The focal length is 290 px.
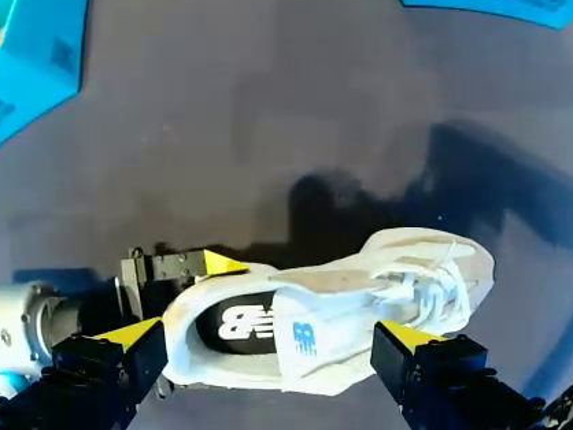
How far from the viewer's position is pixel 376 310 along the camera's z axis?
0.601 feet

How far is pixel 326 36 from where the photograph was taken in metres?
0.261

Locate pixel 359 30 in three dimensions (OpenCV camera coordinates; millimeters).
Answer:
(82, -199, 260)

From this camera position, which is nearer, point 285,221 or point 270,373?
point 270,373

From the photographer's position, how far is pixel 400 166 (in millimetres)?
262

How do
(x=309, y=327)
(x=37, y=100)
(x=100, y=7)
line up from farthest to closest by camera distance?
1. (x=100, y=7)
2. (x=37, y=100)
3. (x=309, y=327)

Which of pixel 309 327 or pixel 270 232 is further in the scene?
pixel 270 232

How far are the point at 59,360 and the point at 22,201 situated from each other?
0.367 meters

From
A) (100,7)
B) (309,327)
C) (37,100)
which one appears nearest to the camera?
(309,327)

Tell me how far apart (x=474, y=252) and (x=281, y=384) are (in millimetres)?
186

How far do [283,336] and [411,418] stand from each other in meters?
0.115

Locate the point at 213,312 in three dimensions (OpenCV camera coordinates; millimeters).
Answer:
(-60, 81, 222)

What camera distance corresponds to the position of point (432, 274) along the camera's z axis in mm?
169

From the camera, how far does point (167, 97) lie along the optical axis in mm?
265

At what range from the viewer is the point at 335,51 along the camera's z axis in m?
0.261

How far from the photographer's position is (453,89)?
259 mm

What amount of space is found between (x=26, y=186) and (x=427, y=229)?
0.482m

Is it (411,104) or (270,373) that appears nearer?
(270,373)

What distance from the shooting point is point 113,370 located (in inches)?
2.45

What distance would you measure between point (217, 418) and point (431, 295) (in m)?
0.273

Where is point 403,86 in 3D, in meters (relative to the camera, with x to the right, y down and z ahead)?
(0.122, -0.132, 0.260)

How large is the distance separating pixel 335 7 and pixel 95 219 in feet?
1.174

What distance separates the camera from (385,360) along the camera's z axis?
9.4 centimetres
